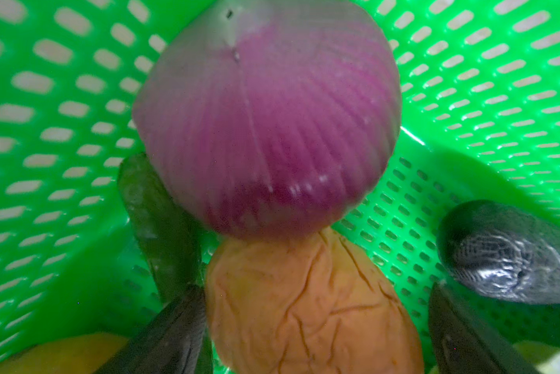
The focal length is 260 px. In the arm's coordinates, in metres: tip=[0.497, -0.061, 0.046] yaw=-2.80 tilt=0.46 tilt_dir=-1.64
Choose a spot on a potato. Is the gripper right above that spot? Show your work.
Potato: pixel (312, 317)
Spot straight below the gripper: (311, 301)
Error right in the picture: about -0.005 m
Error up in the picture: about 0.011 m (as if seen from straight overhead; perspective puts the point's pixel below the landing spot)
Picture right, in the arm's axes = (cos(yaw), sin(yaw)) = (cos(-2.80), sin(-2.80)) = (-0.942, -0.335)
Picture up, in the arm's axes = (-sin(yaw), cos(yaw)) = (0.335, -0.942)
Move = error right * picture right + error up * picture up = -0.005 * (-0.942, -0.335) + 0.011 * (0.335, -0.942) = (0.008, -0.009) m
Goal = tip + move = (0.497, -0.061) + (0.008, -0.009) = (0.505, -0.070) m
Distance to move = sqrt(0.008^2 + (-0.009)^2) = 0.012 m
Lined up (within 0.02 m)? 0.012 < 0.02, so yes
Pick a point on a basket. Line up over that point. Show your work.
Basket: pixel (543, 90)
Spot straight below the gripper: (311, 301)
Error right in the picture: about 0.067 m
Error up in the picture: about 0.069 m
Picture right, in the arm's axes = (cos(yaw), sin(yaw)) = (cos(-2.80), sin(-2.80)) = (-0.942, -0.335)
Picture up, in the arm's axes = (-sin(yaw), cos(yaw)) = (0.335, -0.942)
Move = error right * picture right + error up * picture up = 0.067 * (-0.942, -0.335) + 0.069 * (0.335, -0.942) = (-0.040, -0.087) m
Goal = tip + move = (0.497, -0.061) + (-0.040, -0.087) = (0.457, -0.148) m
Distance to move = sqrt((-0.040)^2 + (-0.087)^2) = 0.096 m
Lined up already (within 0.02 m)? 0.096 >= 0.02, so no
